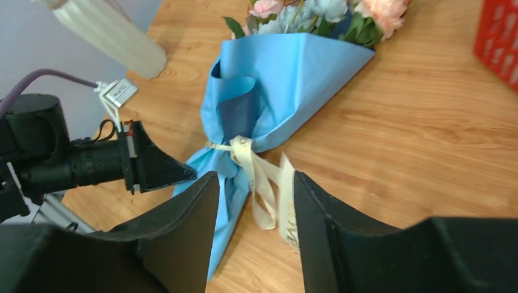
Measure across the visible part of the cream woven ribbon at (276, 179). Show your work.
Real size ≈ 7.5 cm
Opposite edges: (251, 196), (293, 169)
Apparent size = √((293 − 251)² + (196 − 169)²) = 50 px
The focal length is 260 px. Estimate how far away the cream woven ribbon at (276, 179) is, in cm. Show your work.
Distance = focal length × real size / apparent size = 260 × 7.5 / 50 = 39.0 cm
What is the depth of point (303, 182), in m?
0.119
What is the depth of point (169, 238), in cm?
6.7
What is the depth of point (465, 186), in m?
0.307
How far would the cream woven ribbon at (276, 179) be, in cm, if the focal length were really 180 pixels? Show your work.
Distance = focal length × real size / apparent size = 180 × 7.5 / 50 = 27.0 cm
